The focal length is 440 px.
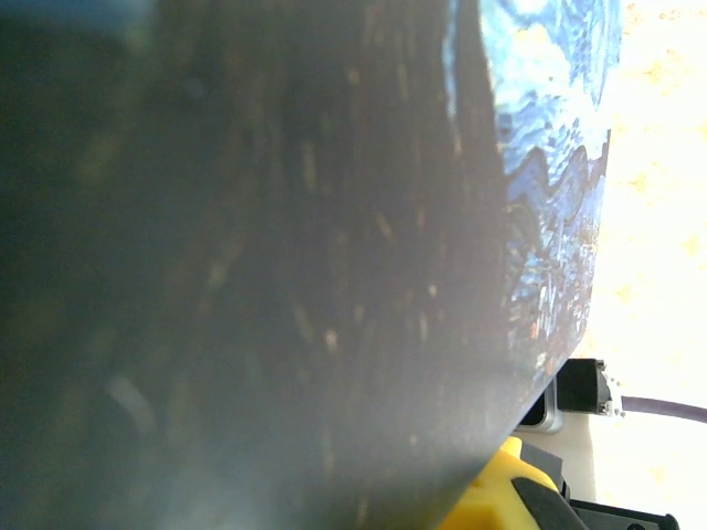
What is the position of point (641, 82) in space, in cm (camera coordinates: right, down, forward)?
(37.6, -23.6, 55.2)

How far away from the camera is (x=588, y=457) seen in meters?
0.175

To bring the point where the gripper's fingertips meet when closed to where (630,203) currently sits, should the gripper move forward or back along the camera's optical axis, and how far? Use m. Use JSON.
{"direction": "forward", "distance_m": 0.459}

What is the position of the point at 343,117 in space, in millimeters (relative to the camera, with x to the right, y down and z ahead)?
(-1, -15, 44)

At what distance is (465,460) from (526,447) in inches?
3.17

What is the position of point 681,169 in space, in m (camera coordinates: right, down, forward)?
(0.412, -0.120, 0.532)

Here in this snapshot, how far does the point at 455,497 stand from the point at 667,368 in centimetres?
61.3

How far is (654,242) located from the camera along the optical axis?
1.773 ft

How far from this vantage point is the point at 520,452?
0.414 feet

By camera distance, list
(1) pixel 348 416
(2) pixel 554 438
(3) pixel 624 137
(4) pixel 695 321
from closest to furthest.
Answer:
(1) pixel 348 416 → (2) pixel 554 438 → (4) pixel 695 321 → (3) pixel 624 137

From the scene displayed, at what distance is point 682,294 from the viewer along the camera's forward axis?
20.75 inches

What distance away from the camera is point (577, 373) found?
0.186 metres

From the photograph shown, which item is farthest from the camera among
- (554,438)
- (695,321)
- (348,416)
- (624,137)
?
(624,137)

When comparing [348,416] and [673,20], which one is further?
[673,20]

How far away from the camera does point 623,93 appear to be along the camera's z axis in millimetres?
559

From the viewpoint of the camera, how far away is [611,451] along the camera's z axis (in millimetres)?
540

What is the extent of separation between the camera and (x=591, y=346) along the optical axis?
22.13 inches

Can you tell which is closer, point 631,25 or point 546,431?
point 546,431

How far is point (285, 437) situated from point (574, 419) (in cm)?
18.0

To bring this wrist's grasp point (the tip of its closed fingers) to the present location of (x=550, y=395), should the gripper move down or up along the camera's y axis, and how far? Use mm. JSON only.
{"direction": "down", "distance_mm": 20}

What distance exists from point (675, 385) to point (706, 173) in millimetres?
261

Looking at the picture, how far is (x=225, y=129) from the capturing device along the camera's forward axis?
36 millimetres

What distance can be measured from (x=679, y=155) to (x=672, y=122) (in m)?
0.043

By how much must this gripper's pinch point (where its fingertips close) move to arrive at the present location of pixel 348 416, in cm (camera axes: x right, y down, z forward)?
(-0.1, -1.8, -4.5)

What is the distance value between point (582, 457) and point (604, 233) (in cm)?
47.2

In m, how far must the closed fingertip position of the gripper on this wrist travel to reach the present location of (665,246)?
0.595

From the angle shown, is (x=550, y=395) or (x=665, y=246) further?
(x=665, y=246)
